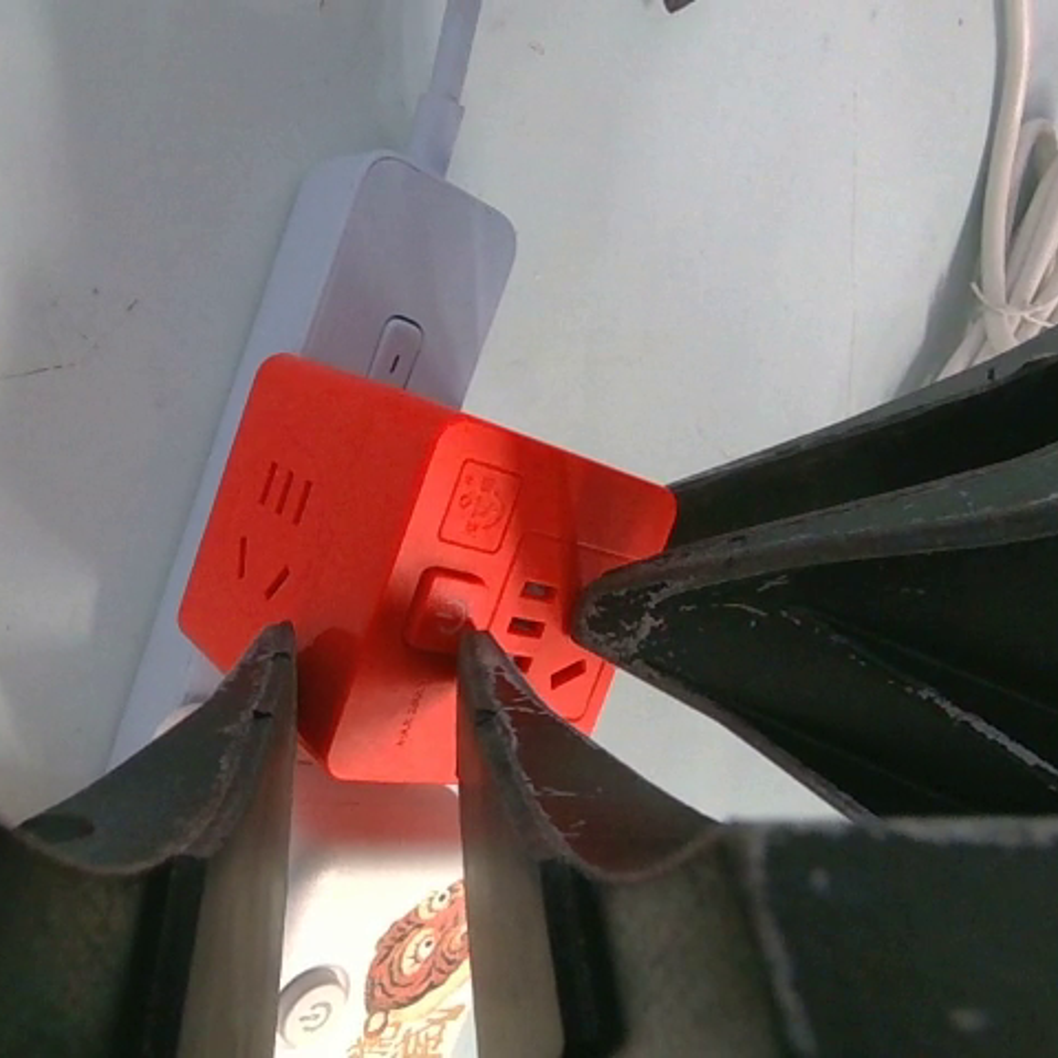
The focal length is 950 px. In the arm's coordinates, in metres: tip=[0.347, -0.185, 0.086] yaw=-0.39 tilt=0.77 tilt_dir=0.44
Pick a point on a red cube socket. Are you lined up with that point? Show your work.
Red cube socket: at (408, 527)
Where the gripper would land if lowered vertically: (382, 651)
Error right in the image ~ 0.000 m
Error up in the image ~ 0.022 m
Image right, in the arm's axes = (cos(yaw), sin(yaw)) = (cos(-0.39), sin(-0.39)) = (0.925, -0.380)
Image up, in the arm's axes = (-sin(yaw), cos(yaw)) = (0.380, 0.925)
Move = error right * image right + error up * image up = 0.000 * (0.925, -0.380) + 0.022 * (0.380, 0.925) = (0.008, 0.020) m
Goal = tip + move = (0.347, -0.185) + (0.008, 0.020) = (0.355, -0.165) m
Length of the move = sqrt(0.008**2 + 0.020**2) = 0.022 m
Lined up (within 0.02 m)? 0.022 >= 0.02, so no
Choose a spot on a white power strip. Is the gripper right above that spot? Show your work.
White power strip: at (395, 258)
Where the gripper would land if lowered vertically: (382, 651)
Error right in the image ~ 0.036 m
Error up in the image ~ 0.056 m
Image right, in the arm's axes = (cos(yaw), sin(yaw)) = (cos(-0.39), sin(-0.39)) = (0.925, -0.380)
Image up, in the arm's axes = (-sin(yaw), cos(yaw)) = (0.380, 0.925)
Move = error right * image right + error up * image up = 0.036 * (0.925, -0.380) + 0.056 * (0.380, 0.925) = (0.055, 0.038) m
Goal = tip + move = (0.347, -0.185) + (0.055, 0.038) = (0.402, -0.147) m
Length of the move = sqrt(0.055**2 + 0.038**2) = 0.067 m
Lined up (within 0.02 m)? 0.067 >= 0.02, so no
